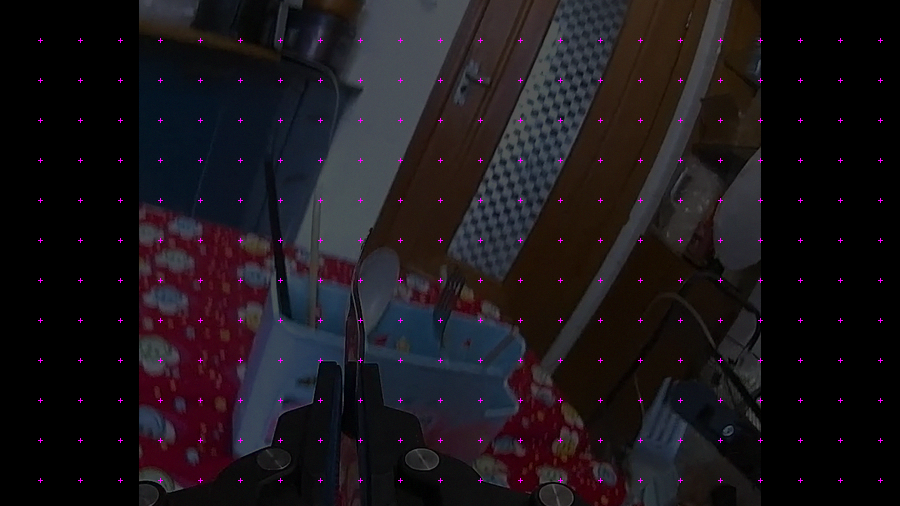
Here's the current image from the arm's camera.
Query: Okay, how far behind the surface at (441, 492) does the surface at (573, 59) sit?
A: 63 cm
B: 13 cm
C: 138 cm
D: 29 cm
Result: C
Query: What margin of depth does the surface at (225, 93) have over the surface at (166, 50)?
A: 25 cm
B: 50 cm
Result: A
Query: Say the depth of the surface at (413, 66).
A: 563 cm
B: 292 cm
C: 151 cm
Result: C
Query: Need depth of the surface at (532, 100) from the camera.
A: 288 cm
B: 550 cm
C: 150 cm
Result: C
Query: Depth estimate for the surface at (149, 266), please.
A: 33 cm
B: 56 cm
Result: A
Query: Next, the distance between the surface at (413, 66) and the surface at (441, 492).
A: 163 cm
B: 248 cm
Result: A
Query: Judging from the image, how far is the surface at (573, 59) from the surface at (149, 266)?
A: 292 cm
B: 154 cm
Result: B
